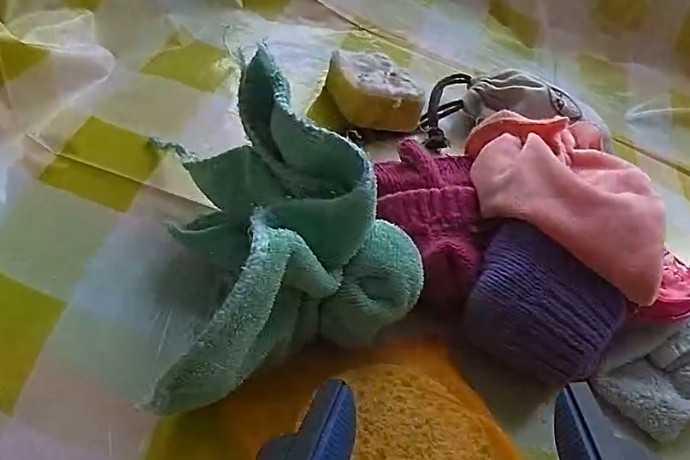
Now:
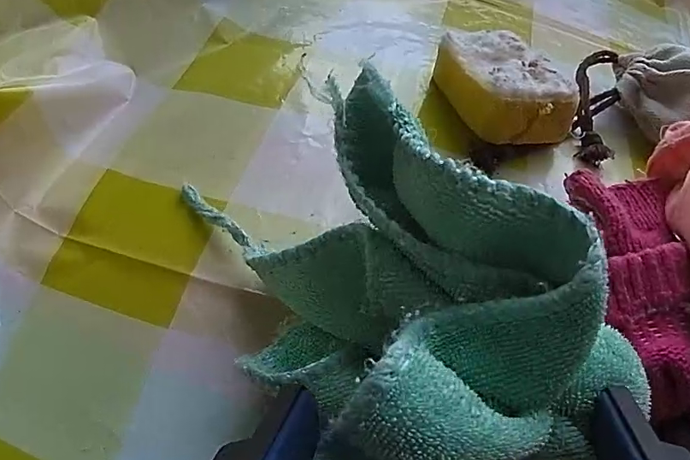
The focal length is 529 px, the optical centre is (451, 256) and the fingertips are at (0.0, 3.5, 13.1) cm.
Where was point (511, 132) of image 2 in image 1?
[371, 119]
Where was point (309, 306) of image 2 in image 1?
[213, 195]
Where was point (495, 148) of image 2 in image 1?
[360, 130]
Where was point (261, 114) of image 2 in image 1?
[200, 95]
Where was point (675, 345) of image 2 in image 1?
[457, 244]
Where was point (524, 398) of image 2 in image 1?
[324, 260]
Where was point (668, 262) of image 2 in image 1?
[460, 196]
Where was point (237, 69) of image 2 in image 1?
[186, 64]
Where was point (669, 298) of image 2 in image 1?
[458, 219]
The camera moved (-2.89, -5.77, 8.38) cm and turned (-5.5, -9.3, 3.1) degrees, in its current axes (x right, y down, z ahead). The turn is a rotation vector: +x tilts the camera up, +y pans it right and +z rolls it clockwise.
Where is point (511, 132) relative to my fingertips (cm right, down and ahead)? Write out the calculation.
Same point in image 1: (371, 119)
Lens distortion: small
With the camera's turn undone = (371, 119) rotated by (5.5, 9.3, -3.1) degrees = (448, 68)
Shift in y = 68 - 132 = -64 px
Pixels from centre = 68 - 256 = -188 px
Depth = (focal length * move down - pixels from centre * move ahead) / shift = (529 * (-5.77) - (-188) * 8.38) / (-64) = (-3052.33 - (-1575.44)) / (-64) = -1476.89 / (-64) = 23.1 cm
Right of the camera = (x - centre x) * depth / focal length = (511 - 451) * 23.1 / 529 = 2.6 cm
Down from the camera = (y - centre y) * depth / focal length = (132 - 256) * 23.1 / 529 = -5.4 cm
From the fingertips = (right, down, depth) - fingertips = (2.6, -5.4, 23.1) - (0.0, 3.5, 13.1) = (2.6, -8.9, 10.0) cm
Is that point where the fingertips would close? no
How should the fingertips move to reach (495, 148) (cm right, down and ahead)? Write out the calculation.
Same point in image 1: (360, 130)
Lens distortion: small
With the camera's turn undone = (360, 130) rotated by (5.5, 9.3, -3.1) degrees = (437, 80)
Shift in y = 80 - 148 = -68 px
Pixels from centre = 80 - 256 = -176 px
Depth = (focal length * move down - pixels from centre * move ahead) / shift = (529 * (-5.77) - (-176) * 8.38) / (-68) = (-3052.33 - (-1474.88)) / (-68) = -1577.45 / (-68) = 23.2 cm
Right of the camera = (x - centre x) * depth / focal length = (495 - 451) * 23.2 / 529 = 1.9 cm
Down from the camera = (y - centre y) * depth / focal length = (148 - 256) * 23.2 / 529 = -4.7 cm
From the fingertips = (right, down, depth) - fingertips = (1.9, -4.7, 23.2) - (0.0, 3.5, 13.1) = (1.9, -8.2, 10.1) cm
Is that point where the fingertips would close? no
